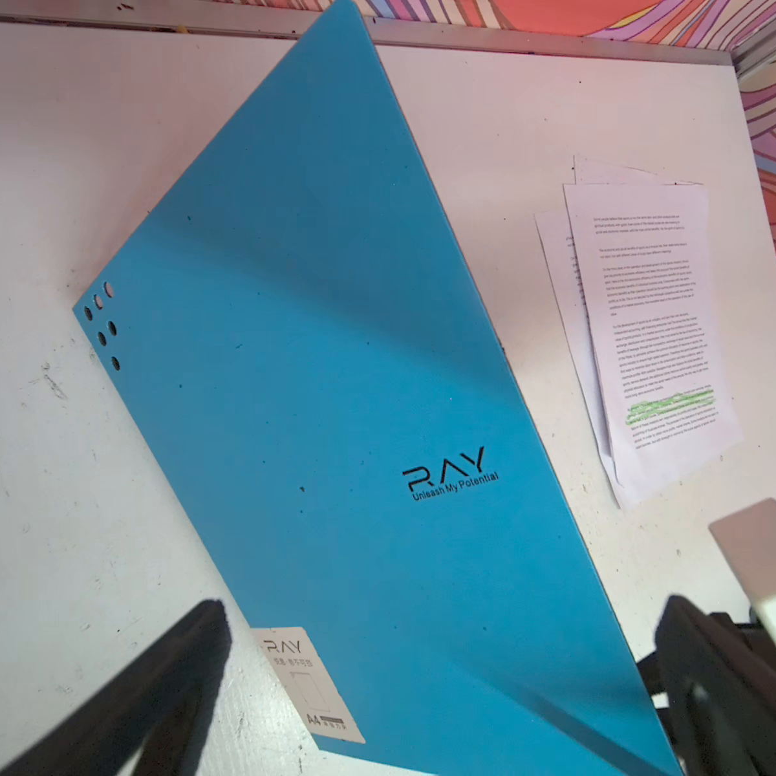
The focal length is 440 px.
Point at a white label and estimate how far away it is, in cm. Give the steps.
Pixel: (291, 653)
Opposite edges: (276, 628), (338, 739)
Size in the image = √((338 − 276)² + (739 − 628)²) = 127 px
Real size ≈ 7.7 cm
Depth = focal length × real size ÷ size in the image = 440 × 7.7 ÷ 127 = 26.7 cm
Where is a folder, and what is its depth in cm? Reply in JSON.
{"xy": [282, 316], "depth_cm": 16.7}
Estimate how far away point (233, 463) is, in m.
0.225
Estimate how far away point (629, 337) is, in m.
0.467
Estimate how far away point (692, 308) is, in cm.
51.5
